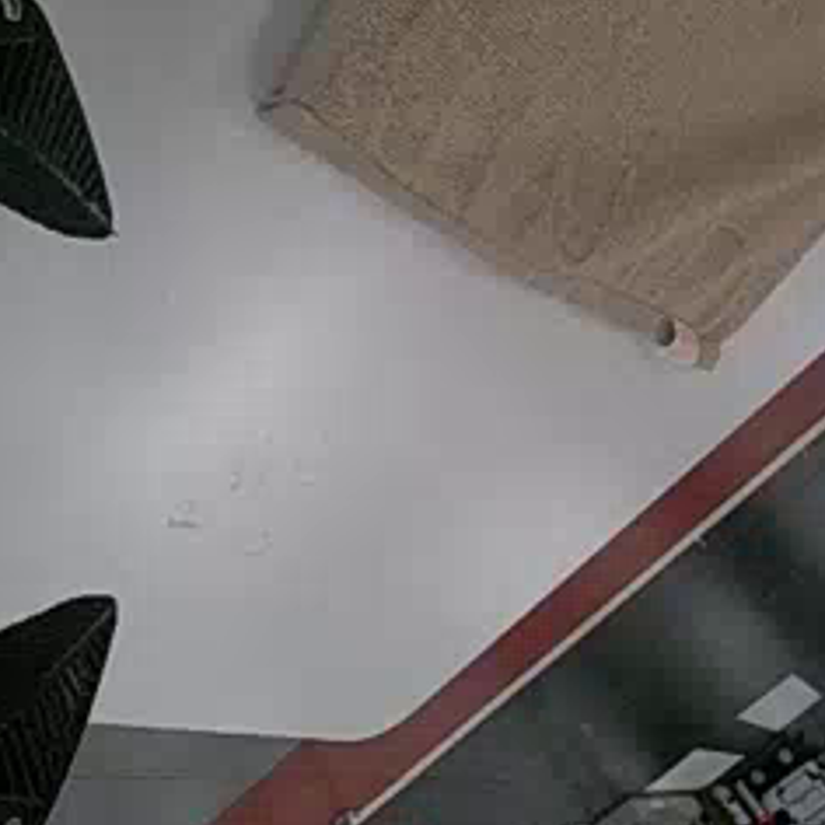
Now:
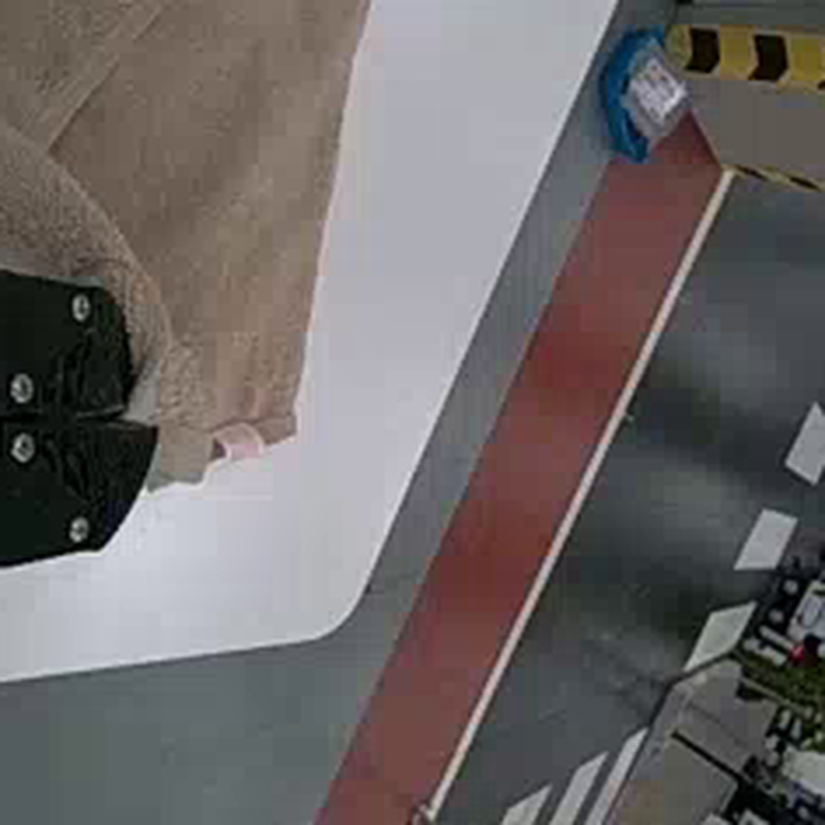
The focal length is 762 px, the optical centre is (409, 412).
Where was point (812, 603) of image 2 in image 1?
[800, 781]
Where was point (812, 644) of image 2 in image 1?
[782, 821]
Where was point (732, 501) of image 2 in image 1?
[765, 655]
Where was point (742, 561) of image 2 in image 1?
[749, 713]
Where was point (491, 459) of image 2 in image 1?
hidden
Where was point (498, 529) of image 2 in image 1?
hidden
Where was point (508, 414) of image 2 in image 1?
hidden
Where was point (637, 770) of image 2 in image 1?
out of view
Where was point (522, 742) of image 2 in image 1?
[466, 793]
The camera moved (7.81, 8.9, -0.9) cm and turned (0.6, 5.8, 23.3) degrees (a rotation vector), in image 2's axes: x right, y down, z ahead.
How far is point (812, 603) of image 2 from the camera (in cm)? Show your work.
In image 1: (800, 781)
Lens distortion: small
With the camera's turn undone = (800, 781) rotated by (-0.6, -5.8, -23.3) degrees = (818, 610)
Shift in y = 610 − 603 = 7 px, too small to triangulate
Depth ≈ 832.2 cm
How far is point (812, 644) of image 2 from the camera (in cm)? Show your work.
In image 1: (782, 821)
Lens distortion: small
With the camera's turn undone = (782, 821) rotated by (-0.6, -5.8, -23.3) degrees = (818, 652)
Shift in y = 652 − 644 = 8 px, too small to triangulate
Depth ≈ 835.0 cm
